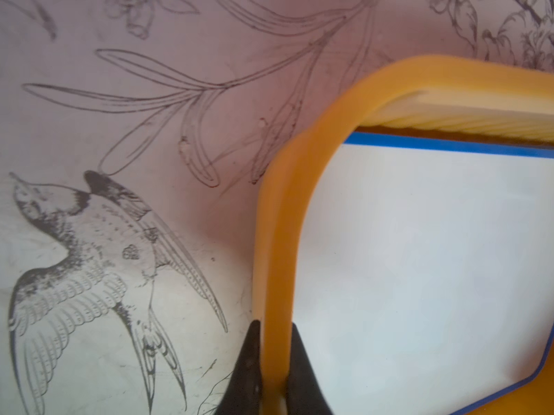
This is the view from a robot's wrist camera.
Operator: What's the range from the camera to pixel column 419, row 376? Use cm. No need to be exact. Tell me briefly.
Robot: Somewhere near 17 cm.
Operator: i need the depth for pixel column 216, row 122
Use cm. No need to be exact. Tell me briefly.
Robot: The camera is 11 cm from pixel column 216, row 122.
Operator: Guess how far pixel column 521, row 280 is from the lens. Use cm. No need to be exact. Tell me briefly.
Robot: 18 cm from the camera.
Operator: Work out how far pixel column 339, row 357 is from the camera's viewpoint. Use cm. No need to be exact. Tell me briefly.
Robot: It's about 14 cm away.
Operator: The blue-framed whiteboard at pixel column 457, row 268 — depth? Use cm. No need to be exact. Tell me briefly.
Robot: Approximately 15 cm.
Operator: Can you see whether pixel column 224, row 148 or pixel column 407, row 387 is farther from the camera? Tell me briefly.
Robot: My answer is pixel column 407, row 387.
